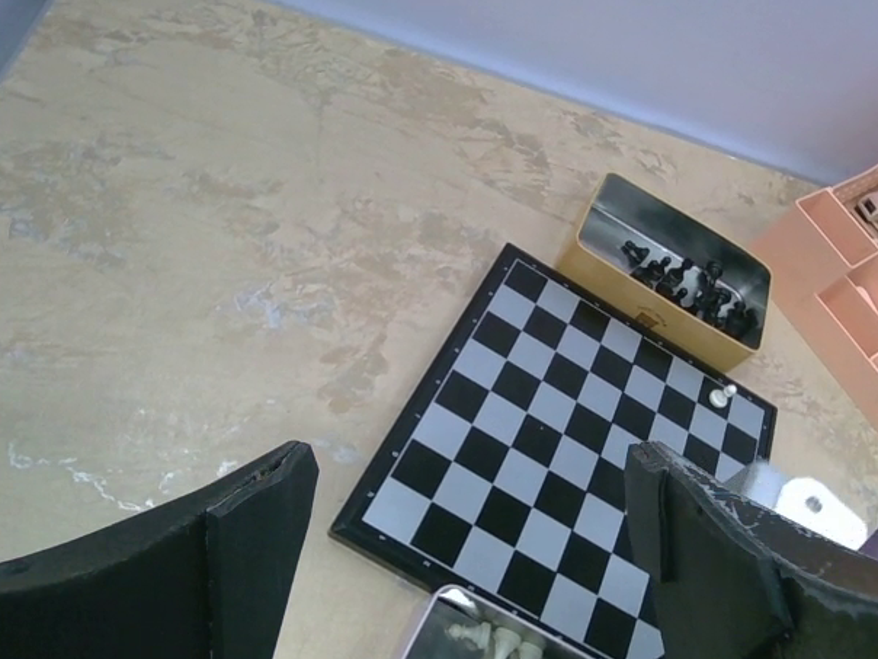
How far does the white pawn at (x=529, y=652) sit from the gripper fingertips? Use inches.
11.3 inches

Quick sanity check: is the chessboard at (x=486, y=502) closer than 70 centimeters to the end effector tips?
yes

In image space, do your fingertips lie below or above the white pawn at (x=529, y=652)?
above

